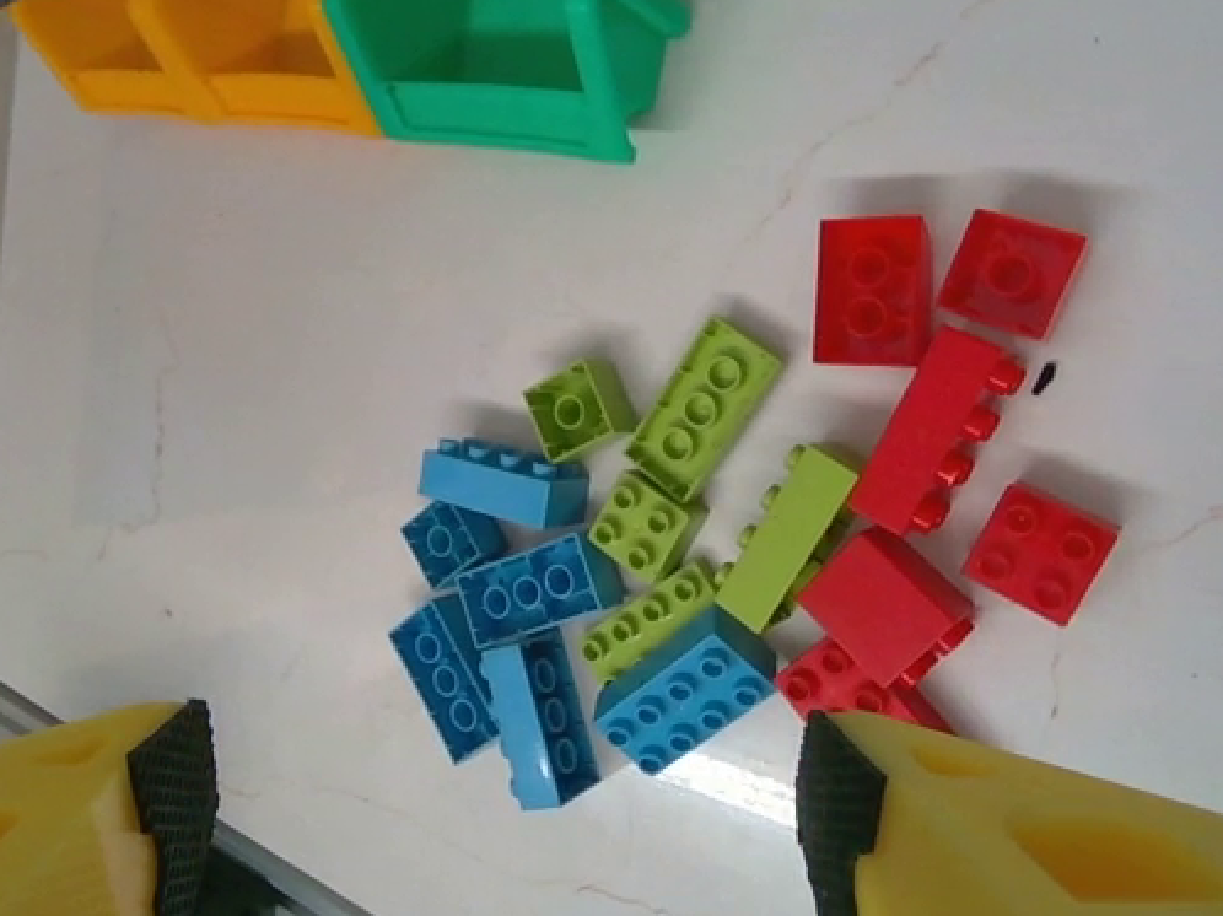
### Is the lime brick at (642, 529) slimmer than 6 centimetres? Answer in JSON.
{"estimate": true}

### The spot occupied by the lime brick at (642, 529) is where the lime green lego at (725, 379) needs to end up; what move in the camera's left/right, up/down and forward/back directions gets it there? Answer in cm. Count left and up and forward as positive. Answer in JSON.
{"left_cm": 2.9, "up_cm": -5.5, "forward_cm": 0.7}

